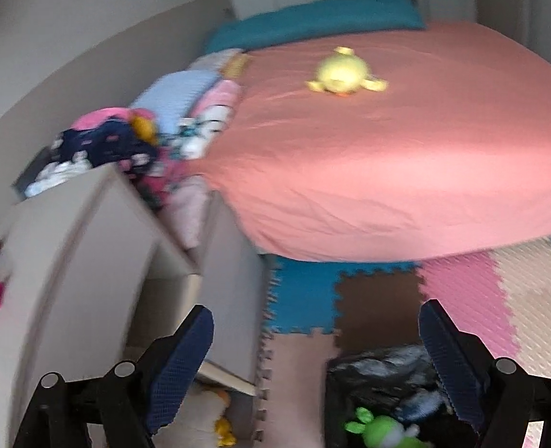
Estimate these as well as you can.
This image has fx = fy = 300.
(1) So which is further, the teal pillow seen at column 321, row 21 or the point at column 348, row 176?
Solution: the teal pillow seen at column 321, row 21
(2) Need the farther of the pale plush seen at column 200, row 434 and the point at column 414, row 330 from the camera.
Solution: the point at column 414, row 330
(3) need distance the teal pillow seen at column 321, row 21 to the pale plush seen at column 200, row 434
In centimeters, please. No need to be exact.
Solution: 202 centimetres
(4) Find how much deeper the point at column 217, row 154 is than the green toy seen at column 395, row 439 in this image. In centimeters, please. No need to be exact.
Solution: 31 centimetres
